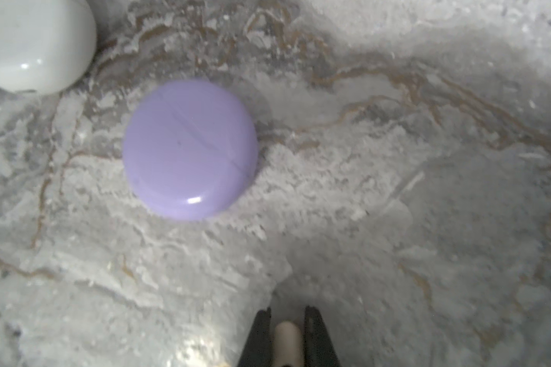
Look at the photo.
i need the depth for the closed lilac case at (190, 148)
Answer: Approx. 9.0 cm
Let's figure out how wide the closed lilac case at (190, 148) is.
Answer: Approx. 4.8 cm
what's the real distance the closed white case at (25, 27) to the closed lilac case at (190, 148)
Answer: Approx. 7.9 cm
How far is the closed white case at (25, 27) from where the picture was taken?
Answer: Approx. 9.7 cm
